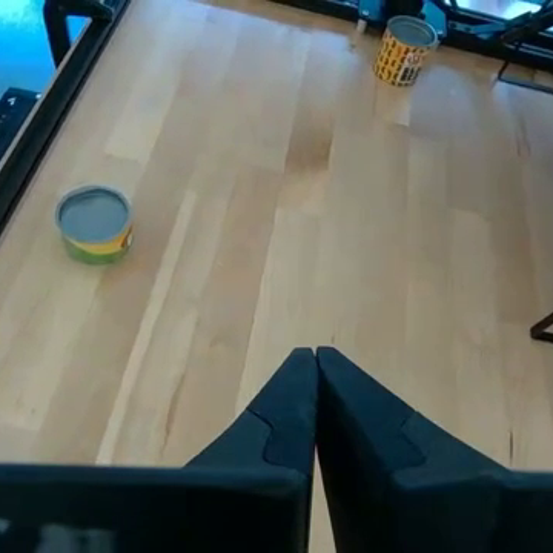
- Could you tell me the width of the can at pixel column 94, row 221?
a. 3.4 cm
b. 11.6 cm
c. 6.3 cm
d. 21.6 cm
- c
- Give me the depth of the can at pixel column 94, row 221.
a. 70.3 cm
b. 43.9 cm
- b
